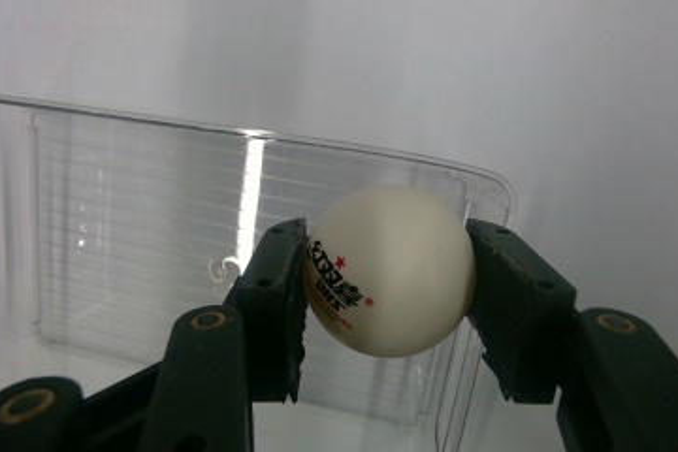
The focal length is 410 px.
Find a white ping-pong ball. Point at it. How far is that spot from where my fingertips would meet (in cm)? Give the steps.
Where the fingertips would meet: pixel (387, 249), depth: about 11.2 cm
White ping-pong ball: pixel (390, 272), depth: about 6.9 cm
Ahead = object depth - fingertip depth = 6.9 - 11.2 = -4.3 cm
Right of the fingertips: about -0.3 cm
Down from the fingertips: about 0.1 cm
Total distance = sqrt(ahead^2 + right^2 + down^2) = sqrt((-4.3)^2 + (-0.3)^2 + 0.1^2) = 4.3 cm
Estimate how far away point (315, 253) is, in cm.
7.7
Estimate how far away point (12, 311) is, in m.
0.262
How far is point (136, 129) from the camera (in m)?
0.223
